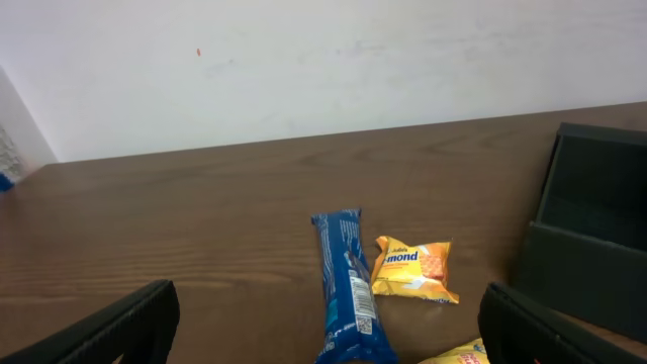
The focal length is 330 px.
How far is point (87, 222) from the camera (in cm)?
44.4
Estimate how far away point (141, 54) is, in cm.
54.6
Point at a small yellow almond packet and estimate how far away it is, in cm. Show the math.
Position in the image: (409, 271)
Opposite edges: (374, 266), (447, 272)
Apparent size = sqrt((447 - 374)^2 + (272 - 266)^2) = 73 px
Physical size ≈ 6.1 cm
Depth = focal length * physical size / apparent size = 330 * 6.1 / 73 = 27.6 cm
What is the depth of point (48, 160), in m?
0.644
